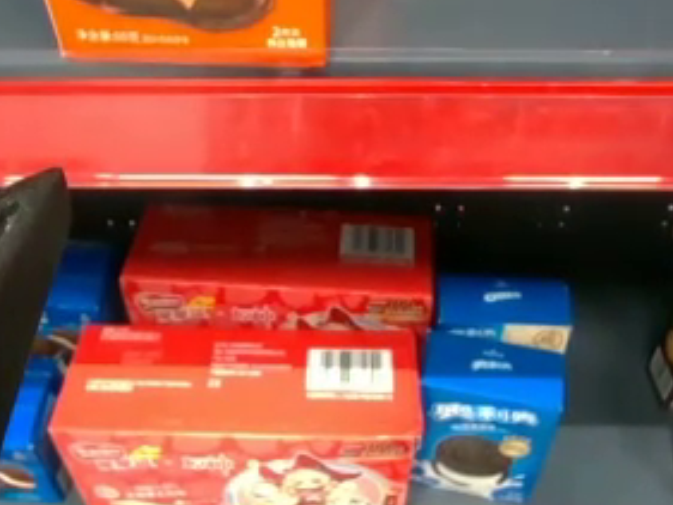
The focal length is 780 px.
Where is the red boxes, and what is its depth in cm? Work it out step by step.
Pixel: (240, 417)
Opposite edges: (51, 428), (420, 434)
Span in the image = sqrt((420 - 51)^2 + (434 - 428)^2) = 369 px
Real span: about 23.6 cm
Distance from the camera = focal length * real span / span in the image = 780 * 23.6 / 369 = 49.9 cm
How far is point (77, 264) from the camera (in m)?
0.651
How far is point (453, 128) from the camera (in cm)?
29.9
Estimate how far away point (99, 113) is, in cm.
30.1
